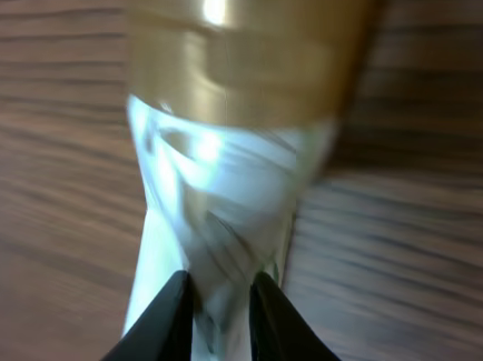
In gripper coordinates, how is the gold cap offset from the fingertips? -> right by 0.006 m, up by 0.062 m, forward by 0.030 m
